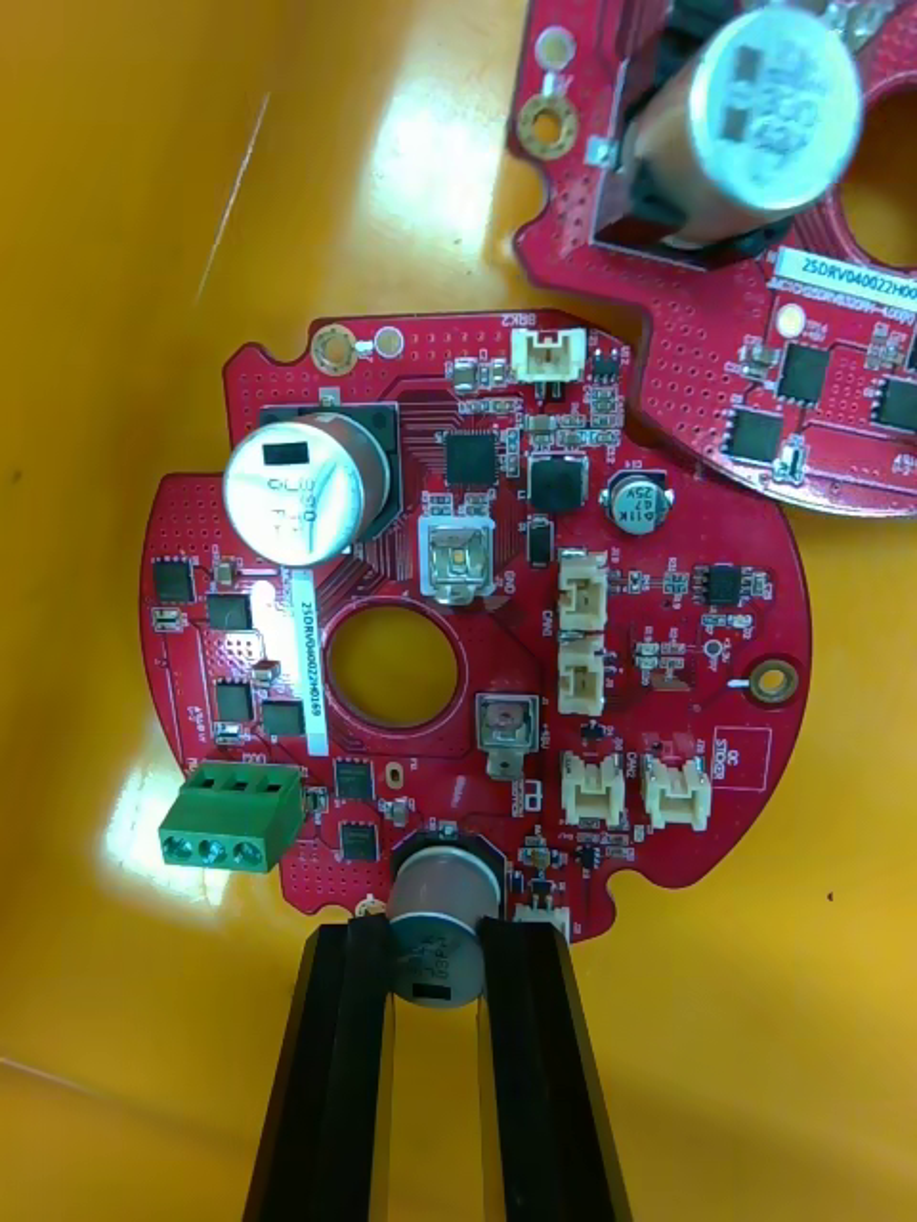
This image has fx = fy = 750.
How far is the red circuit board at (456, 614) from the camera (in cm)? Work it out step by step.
True size ≈ 9.4 cm
Endpoints: (142, 583), (809, 649)
Size in the image = √((809 - 142)² + (649 - 583)²) = 670 px
Distance from the camera = focal length × true size / size in the image = 750 × 9.4 / 670 = 10.5 cm
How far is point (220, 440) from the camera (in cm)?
10.4
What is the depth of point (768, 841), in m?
0.117
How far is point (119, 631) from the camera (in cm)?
11.2
